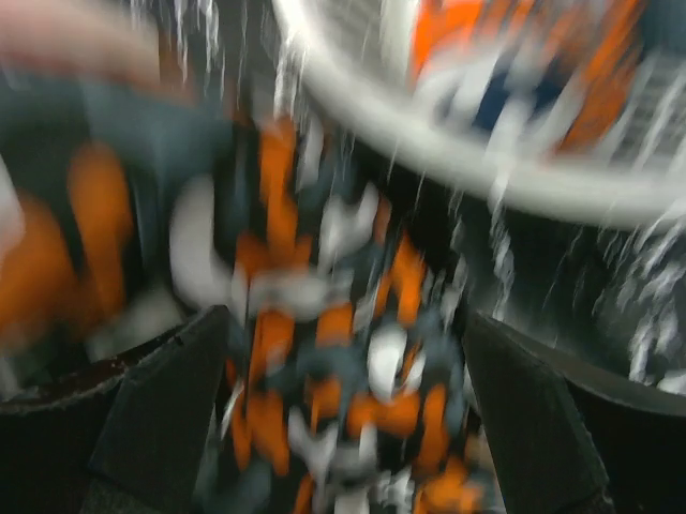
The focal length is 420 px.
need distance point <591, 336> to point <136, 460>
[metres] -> 0.287
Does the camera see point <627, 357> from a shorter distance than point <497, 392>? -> No.
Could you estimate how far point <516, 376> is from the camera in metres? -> 0.102
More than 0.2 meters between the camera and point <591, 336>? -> Yes.
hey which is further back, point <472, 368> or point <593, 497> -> point <472, 368>
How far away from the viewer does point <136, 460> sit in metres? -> 0.086
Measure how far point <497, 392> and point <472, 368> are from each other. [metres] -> 0.025
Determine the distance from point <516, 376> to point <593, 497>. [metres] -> 0.033
